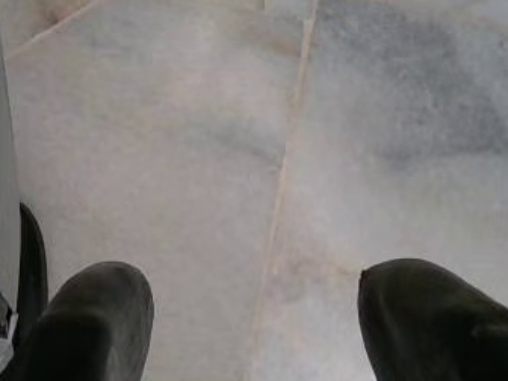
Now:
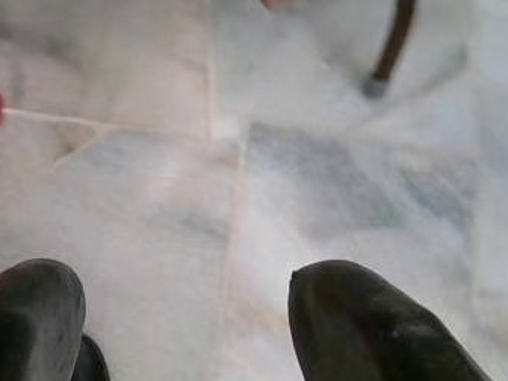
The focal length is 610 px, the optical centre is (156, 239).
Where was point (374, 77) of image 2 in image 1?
out of view
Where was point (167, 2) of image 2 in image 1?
out of view
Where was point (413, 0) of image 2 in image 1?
out of view
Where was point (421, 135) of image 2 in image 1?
out of view
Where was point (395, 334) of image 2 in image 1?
on the gripper
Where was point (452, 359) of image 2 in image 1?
on the gripper
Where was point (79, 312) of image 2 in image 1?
on the gripper
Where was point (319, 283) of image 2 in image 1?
on the gripper
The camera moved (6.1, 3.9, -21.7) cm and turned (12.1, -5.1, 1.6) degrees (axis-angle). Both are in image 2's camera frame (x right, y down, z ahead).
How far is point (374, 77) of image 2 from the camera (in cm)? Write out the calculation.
Same point in image 1: out of view, so can't triangulate
Estimated depth: about 70.7 cm
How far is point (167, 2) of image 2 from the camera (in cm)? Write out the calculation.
Same point in image 1: out of view, so can't triangulate
Estimated depth: about 73.5 cm
